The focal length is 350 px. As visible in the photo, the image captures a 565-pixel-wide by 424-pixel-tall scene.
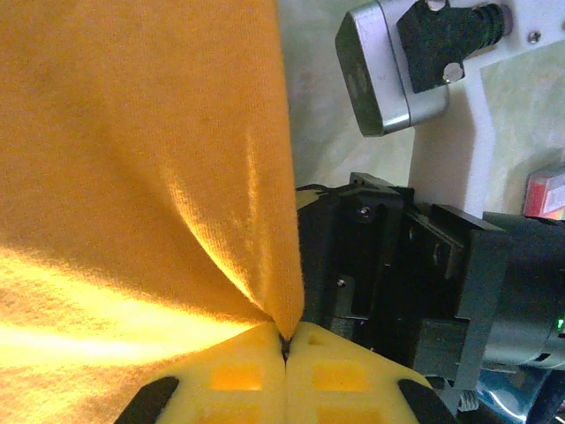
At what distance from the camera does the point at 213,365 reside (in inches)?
2.75

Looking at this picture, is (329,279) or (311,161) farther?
(311,161)

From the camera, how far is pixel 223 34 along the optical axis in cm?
12.4

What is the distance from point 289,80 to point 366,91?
58 mm

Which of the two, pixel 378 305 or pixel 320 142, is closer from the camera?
pixel 378 305

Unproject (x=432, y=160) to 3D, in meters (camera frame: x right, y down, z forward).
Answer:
(0.049, -0.017, 0.114)

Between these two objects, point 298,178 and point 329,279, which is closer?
point 329,279

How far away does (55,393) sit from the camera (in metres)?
0.145

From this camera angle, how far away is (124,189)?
0.128 metres

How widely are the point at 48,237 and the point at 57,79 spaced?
53 millimetres

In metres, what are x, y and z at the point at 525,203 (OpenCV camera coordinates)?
(0.228, -0.008, 0.322)

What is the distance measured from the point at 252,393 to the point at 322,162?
0.135 meters

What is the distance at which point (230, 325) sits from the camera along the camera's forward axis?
0.119 m

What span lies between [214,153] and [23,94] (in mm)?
62

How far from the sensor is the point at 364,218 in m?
0.107

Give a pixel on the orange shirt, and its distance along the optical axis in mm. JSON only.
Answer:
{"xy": [132, 176], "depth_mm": 128}

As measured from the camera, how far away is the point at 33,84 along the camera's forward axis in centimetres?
10.9

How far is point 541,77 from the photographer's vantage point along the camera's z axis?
272 mm
